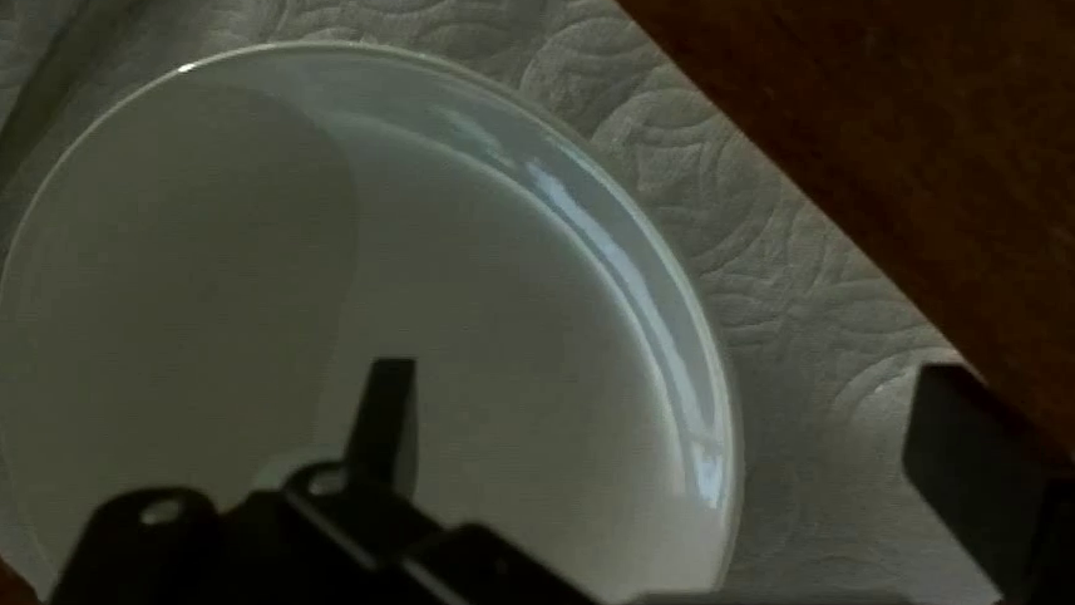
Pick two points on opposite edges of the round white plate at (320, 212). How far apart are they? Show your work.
Real size ≈ 20.3 cm
Opposite edges: (0, 292), (716, 338)
Size in pixels = sqrt((716 - 0)^2 + (338 - 292)^2) = 717 px
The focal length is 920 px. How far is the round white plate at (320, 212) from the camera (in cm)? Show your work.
Distance = focal length * real size / size in pixels = 920 * 20.3 / 717 = 26.0 cm
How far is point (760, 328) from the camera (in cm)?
25.1
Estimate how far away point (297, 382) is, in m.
0.280
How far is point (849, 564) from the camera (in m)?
0.264
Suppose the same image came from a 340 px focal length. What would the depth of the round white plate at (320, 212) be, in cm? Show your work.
Distance = focal length * real size / size in pixels = 340 * 20.3 / 717 = 9.6 cm
